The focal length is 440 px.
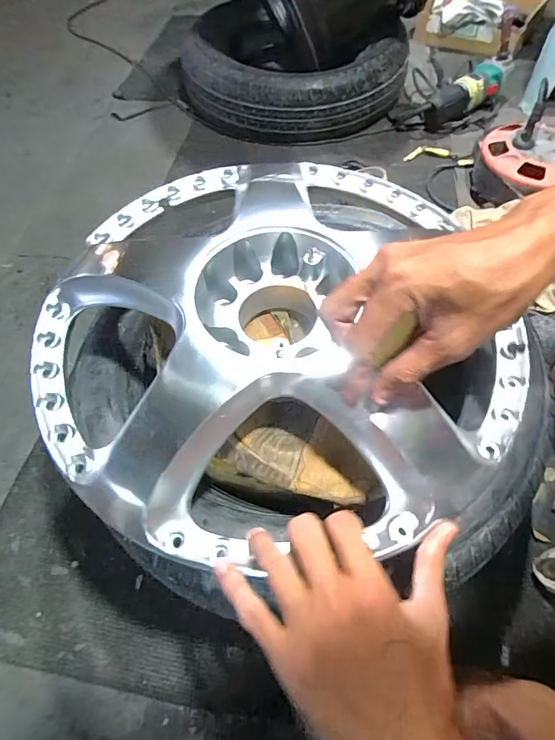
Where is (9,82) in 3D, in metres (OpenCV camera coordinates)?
(-0.789, -0.845, 1.310)

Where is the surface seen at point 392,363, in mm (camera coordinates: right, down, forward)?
(77, -4, 297)

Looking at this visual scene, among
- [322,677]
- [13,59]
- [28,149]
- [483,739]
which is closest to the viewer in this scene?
[322,677]

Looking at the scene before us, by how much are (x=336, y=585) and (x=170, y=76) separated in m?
1.457

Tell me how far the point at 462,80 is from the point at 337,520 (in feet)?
3.615

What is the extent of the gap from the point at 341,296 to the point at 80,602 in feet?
1.483

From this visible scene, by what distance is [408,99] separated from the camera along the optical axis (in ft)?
3.676

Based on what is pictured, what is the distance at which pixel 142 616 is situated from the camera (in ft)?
1.599

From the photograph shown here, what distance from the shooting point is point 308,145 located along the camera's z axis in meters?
1.010

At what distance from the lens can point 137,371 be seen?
505 millimetres

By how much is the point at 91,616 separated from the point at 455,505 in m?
0.404

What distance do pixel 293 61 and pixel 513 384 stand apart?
1.256m

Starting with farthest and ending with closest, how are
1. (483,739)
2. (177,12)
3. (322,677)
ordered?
(177,12), (483,739), (322,677)

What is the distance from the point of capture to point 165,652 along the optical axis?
18.40 inches

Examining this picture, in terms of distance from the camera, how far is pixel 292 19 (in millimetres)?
1187

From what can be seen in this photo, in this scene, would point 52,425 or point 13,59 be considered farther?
point 13,59

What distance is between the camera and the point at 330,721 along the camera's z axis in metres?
0.233

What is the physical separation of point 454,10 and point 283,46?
18.32 inches

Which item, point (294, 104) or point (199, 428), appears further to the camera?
point (294, 104)

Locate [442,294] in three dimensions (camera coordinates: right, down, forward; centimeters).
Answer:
(9.5, -4.3, 25.6)

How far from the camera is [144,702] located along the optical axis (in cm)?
44.3

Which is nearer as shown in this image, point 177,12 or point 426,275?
point 426,275

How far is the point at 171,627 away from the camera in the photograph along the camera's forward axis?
18.94 inches
